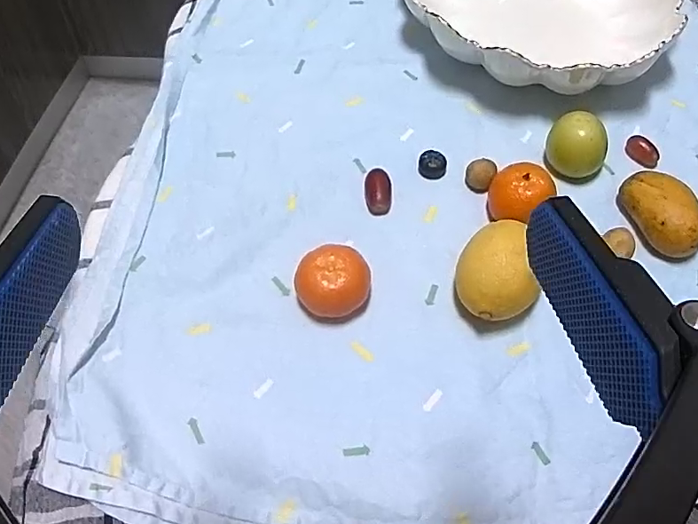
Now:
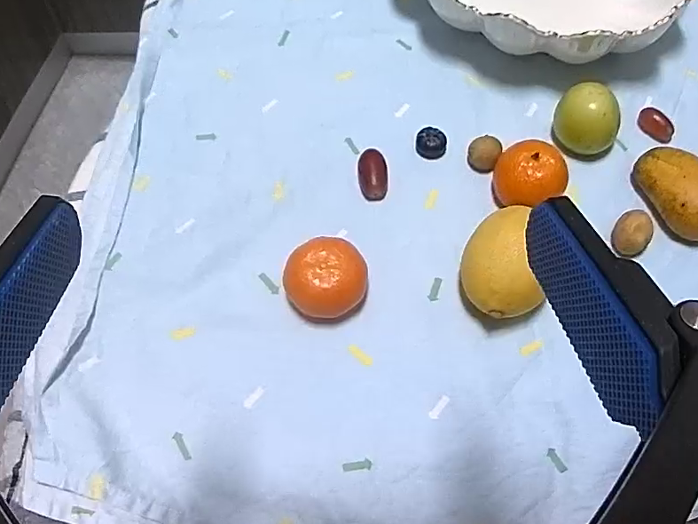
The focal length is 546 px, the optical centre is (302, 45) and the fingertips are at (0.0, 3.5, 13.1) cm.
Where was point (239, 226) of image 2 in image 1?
[253, 234]
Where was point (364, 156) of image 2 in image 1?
[371, 175]
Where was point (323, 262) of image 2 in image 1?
[332, 266]
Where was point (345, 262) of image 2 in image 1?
[351, 266]
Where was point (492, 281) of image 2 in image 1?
[483, 286]
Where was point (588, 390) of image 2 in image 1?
[584, 389]
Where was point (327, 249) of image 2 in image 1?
[335, 254]
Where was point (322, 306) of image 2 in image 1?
[328, 306]
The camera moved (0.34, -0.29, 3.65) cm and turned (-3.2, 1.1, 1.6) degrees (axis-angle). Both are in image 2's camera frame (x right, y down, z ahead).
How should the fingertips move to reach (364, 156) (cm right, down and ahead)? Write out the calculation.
Match in image 1: (371, 175)
Lens distortion: too large to triangulate
Estimated depth ≈ 34.4 cm
Right of the camera = (x − centre x) × depth / focal length = (364 − 302) × 34.4 / 546 = 3.9 cm
Down from the camera = (y − centre y) × depth / focal length = (156 − 45) × 34.4 / 546 = 7.0 cm
From the fingertips = (right, down, depth) − fingertips = (3.9, 7.0, 34.4) − (0.0, 3.5, 13.1) = (3.9, 3.5, 21.3) cm
Between the fingers? no
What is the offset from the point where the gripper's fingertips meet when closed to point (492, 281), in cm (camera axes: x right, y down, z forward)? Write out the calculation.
Match in image 1: (483, 286)
Lens distortion: large, but it mostly cancels out here
Corrected for the turn = (483, 286) rotated by (3.2, -1.1, -1.6) degrees = (474, 244)
Shift in y = 244 − 281 = -37 px
Pixels from centre = 244 − 45 = 199 px
Depth = (focal length × move down − pixels from centre × move ahead) / shift = (546 × (-0.29) − 199 × 3.65) / (-37) = (-158.34 − 726.35) / (-37) = -884.69 / (-37) = 23.9 cm
Right of the camera ≈ 9.3 cm
Down from the camera ≈ 11.6 cm
From the fingertips = (right, down, depth) − fingertips = (9.3, 11.6, 23.9) − (0.0, 3.5, 13.1) = (9.3, 8.1, 10.8) cm
Between the fingers? no
